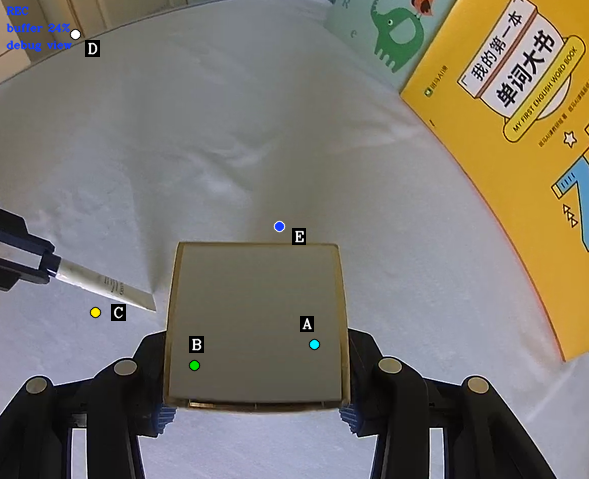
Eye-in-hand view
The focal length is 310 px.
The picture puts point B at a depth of 0.07m.
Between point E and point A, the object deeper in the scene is point E.
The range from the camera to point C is 0.18m.
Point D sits 1.38m from the camera.
